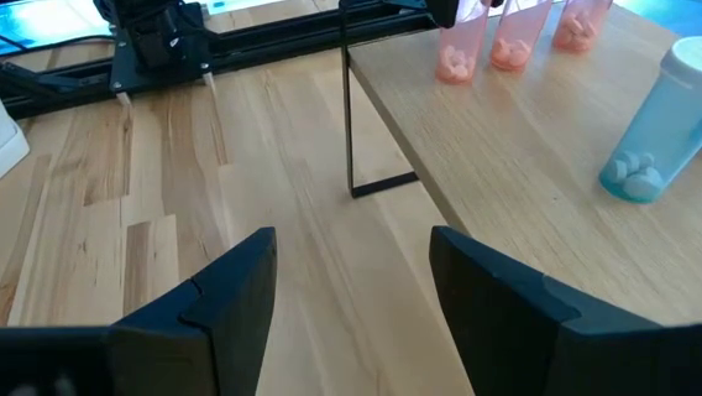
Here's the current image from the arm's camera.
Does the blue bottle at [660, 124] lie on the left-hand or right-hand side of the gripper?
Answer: Right.
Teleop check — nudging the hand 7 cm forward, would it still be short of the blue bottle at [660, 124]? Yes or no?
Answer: No.
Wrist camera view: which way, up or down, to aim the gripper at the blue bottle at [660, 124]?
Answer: Up.
